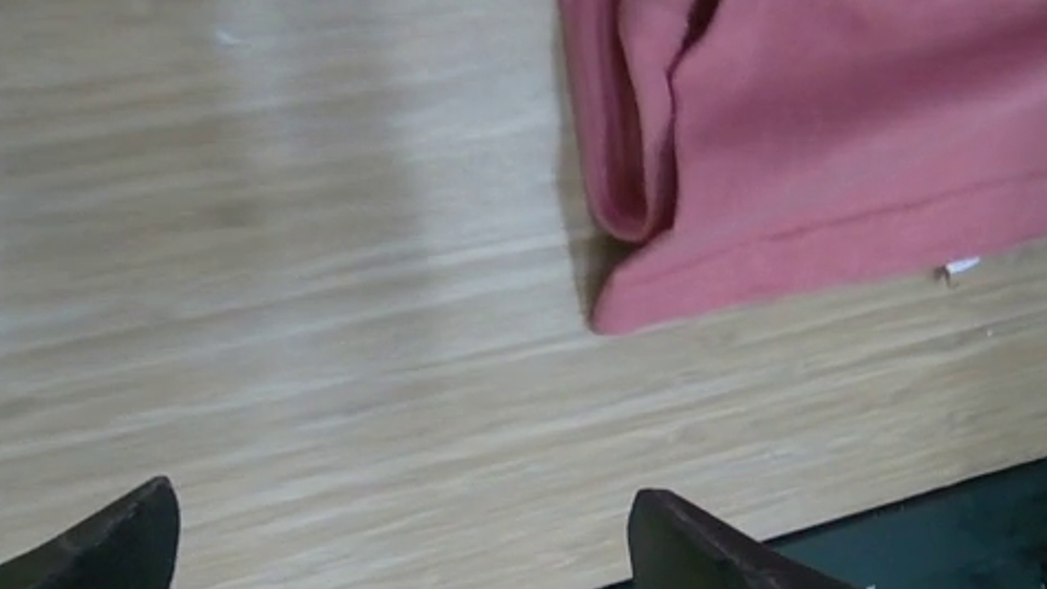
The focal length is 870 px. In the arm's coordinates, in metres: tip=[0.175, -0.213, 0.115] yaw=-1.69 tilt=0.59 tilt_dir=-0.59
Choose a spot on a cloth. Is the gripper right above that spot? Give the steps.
Cloth: pixel (847, 76)
Spot straight below the gripper: (305, 340)
Gap right in the picture ≈ 0.163 m
Gap up in the picture ≈ 0.071 m
Picture right, in the arm's axes = (cos(yaw), sin(yaw)) = (cos(-1.69), sin(-1.69)) = (-0.119, -0.993)
Picture up, in the arm's axes = (-sin(yaw), cos(yaw)) = (0.993, -0.119)
Move = gap right × picture right + gap up × picture up = 0.163 × (-0.119, -0.993) + 0.071 × (0.993, -0.119) = (0.051, -0.170) m
New position = tip + move = (0.175, -0.213) + (0.051, -0.170) = (0.226, -0.383) m
Distance to move = √(0.051² + (-0.170)²) = 0.177 m
Lined up (within 0.02 m)? 0.177 ≥ 0.02, so no
